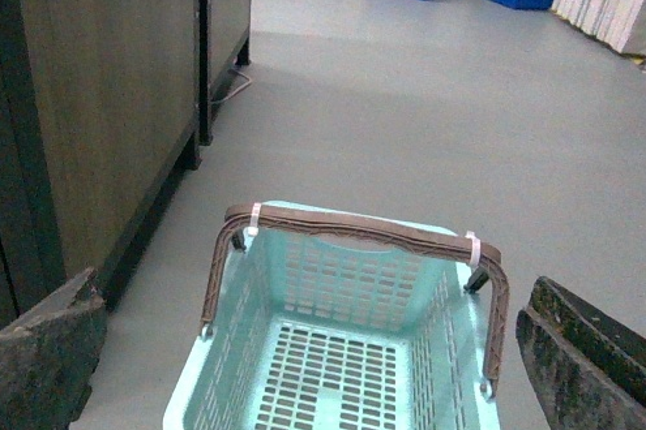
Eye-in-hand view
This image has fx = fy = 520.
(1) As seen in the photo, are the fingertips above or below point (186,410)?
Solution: above
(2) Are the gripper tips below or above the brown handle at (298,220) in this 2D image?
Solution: below
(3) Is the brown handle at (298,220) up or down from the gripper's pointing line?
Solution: down
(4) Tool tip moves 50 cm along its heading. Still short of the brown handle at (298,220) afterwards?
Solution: nope
